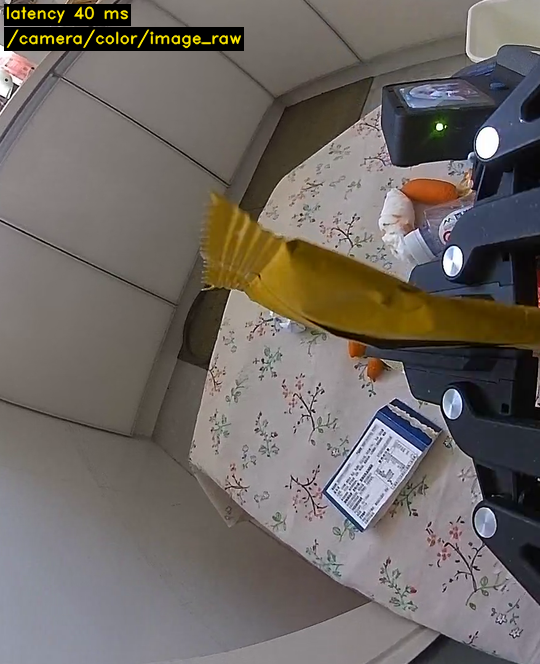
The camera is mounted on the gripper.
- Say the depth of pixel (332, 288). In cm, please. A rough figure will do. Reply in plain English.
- About 6 centimeters.
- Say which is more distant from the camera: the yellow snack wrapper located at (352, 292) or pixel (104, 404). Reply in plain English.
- pixel (104, 404)
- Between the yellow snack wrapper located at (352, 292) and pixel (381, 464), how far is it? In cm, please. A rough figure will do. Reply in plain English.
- Around 27 centimeters.
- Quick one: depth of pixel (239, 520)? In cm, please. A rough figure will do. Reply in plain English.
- 54 centimeters from the camera.
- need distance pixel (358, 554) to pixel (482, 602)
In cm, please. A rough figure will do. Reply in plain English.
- It comes to 12 centimeters.
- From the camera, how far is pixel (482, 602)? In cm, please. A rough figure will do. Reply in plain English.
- I'd estimate 19 centimeters.
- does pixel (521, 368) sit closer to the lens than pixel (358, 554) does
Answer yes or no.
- Yes.
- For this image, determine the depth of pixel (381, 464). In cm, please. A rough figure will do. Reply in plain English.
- 29 centimeters from the camera.
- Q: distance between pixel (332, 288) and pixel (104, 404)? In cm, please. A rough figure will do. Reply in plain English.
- It comes to 101 centimeters.
